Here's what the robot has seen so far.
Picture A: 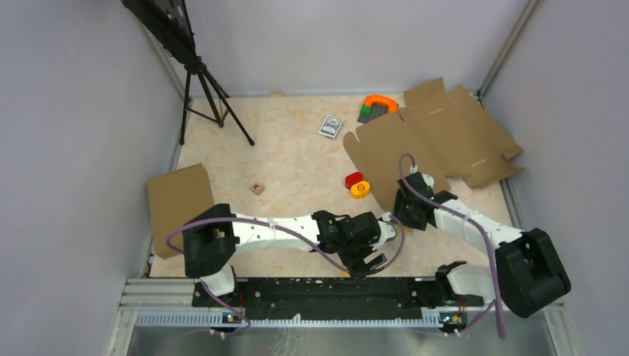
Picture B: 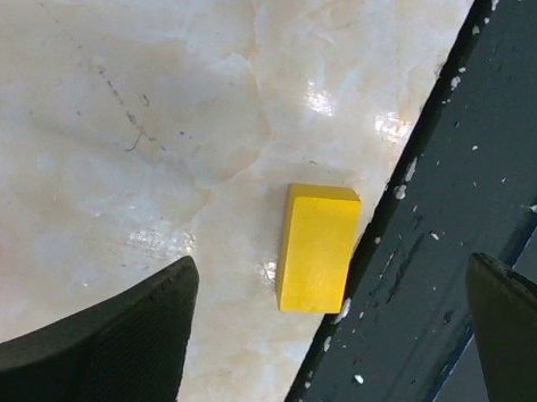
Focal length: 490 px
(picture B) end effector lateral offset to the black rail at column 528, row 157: 3.0 inches right
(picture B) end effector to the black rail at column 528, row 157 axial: 2.3 inches
